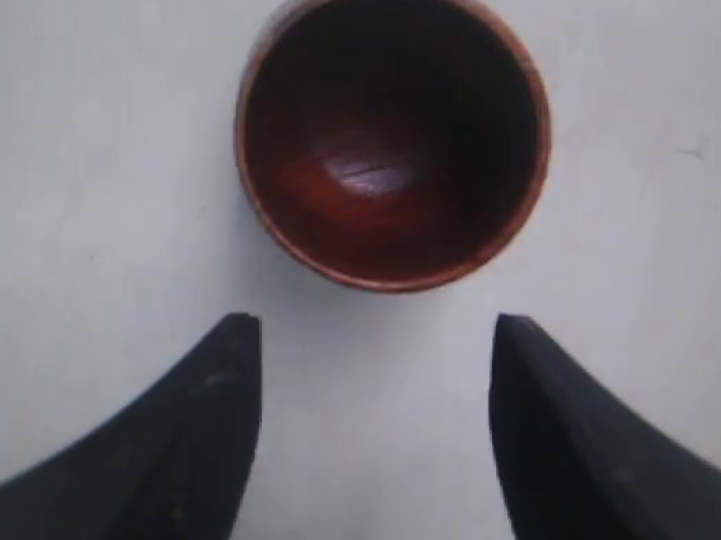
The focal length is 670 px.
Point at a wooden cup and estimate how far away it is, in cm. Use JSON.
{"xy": [392, 135], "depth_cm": 20.3}
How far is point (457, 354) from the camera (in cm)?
23.4
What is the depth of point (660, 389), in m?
0.240
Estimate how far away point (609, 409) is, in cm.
8.6
